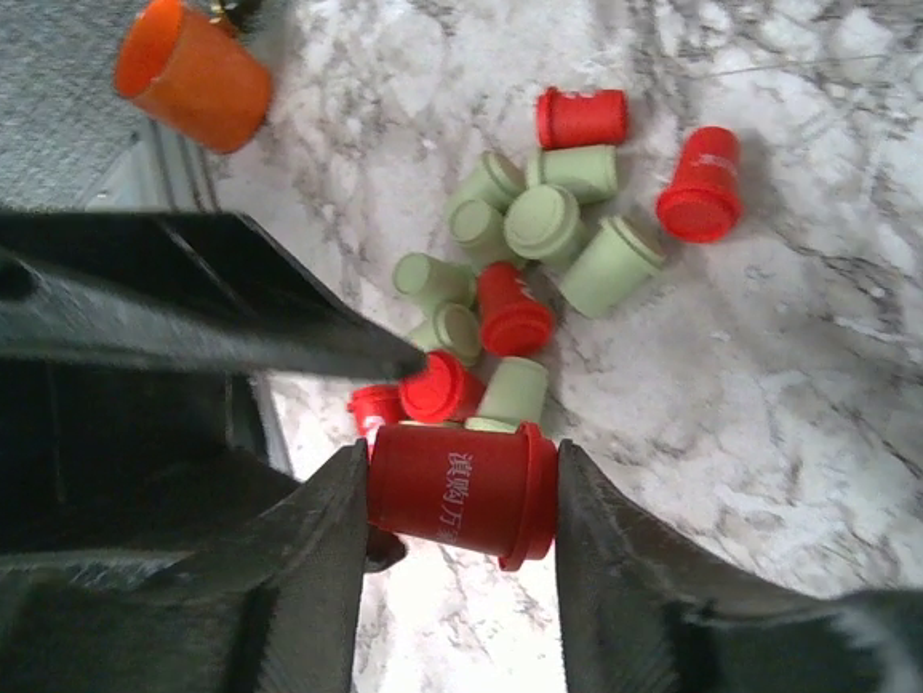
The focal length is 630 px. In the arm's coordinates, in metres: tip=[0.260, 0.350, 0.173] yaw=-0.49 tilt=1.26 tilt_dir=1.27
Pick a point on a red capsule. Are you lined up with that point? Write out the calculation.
Red capsule: at (453, 493)
Where the gripper would land if lowered vertically: (448, 463)
Offset right in the picture ≈ 0.007 m
Offset up in the picture ≈ -0.010 m
Picture right, in the arm's axes = (cos(yaw), sin(yaw)) = (cos(-0.49), sin(-0.49)) = (0.882, -0.471)
Picture up, in the arm's axes = (-sin(yaw), cos(yaw)) = (0.471, 0.882)
Move = offset right × picture right + offset up × picture up = 0.007 × (0.882, -0.471) + (-0.010) × (0.471, 0.882) = (0.001, -0.012) m
Target = tip + move = (0.260, 0.350) + (0.001, -0.012) = (0.261, 0.338) m
Length of the move = √(0.001² + (-0.012)²) = 0.012 m
Lined up (within 0.02 m)? 0.012 < 0.02, so yes
